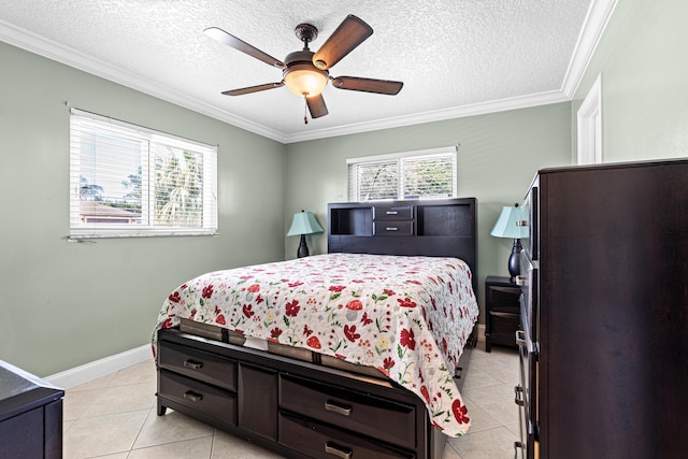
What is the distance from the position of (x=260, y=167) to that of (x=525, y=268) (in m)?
3.63

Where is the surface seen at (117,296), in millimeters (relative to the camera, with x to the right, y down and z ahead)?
(-1959, 577, 2865)

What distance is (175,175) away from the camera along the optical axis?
3408 millimetres

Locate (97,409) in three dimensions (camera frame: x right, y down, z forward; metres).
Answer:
(-1.68, 1.22, 2.26)

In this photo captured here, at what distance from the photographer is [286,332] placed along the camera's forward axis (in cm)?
173

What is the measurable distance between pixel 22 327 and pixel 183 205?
1.59 meters

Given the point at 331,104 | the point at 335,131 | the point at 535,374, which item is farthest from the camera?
the point at 335,131

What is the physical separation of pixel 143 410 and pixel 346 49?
266 cm

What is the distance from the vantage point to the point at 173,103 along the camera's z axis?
10.9ft

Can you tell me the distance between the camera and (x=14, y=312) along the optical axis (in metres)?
2.27

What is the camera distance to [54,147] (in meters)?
2.47

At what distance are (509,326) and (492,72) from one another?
7.65 feet

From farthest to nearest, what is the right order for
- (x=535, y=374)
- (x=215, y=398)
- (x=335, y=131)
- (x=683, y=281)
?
(x=335, y=131)
(x=215, y=398)
(x=535, y=374)
(x=683, y=281)

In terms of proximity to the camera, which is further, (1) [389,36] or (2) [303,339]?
(1) [389,36]

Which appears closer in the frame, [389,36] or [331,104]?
[389,36]

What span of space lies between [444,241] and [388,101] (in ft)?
5.31

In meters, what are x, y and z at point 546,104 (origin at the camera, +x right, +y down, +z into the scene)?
(2.06, -1.27, 3.36)

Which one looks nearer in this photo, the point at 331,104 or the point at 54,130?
the point at 54,130

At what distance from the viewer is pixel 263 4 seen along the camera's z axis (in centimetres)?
199

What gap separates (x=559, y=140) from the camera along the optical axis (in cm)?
332

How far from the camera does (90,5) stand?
2.00m

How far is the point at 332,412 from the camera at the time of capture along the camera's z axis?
1.58 meters

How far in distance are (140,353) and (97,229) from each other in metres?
1.19
